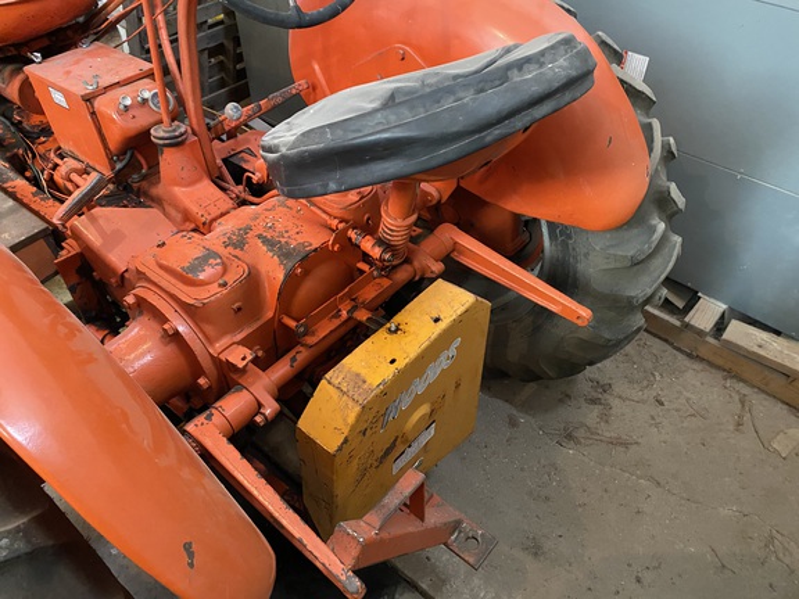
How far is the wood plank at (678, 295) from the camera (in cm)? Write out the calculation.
Edge pixels: (662, 286), (694, 303)
Real span ~ 13.5 cm
Span in pixels = sqrt((694 - 662)**2 + (303 - 286)**2) = 36 px
Focal length ~ 640 px
Depth = focal length * real span / span in pixels = 640 * 13.5 / 36 = 240.0 cm
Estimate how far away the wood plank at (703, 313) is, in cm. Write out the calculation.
Edge pixels: (713, 299), (695, 331)
Real span ~ 13.3 cm
Span in pixels = sqrt((713 - 695)**2 + (331 - 299)**2) = 37 px
Depth = focal length * real span / span in pixels = 640 * 13.3 / 37 = 230.1 cm
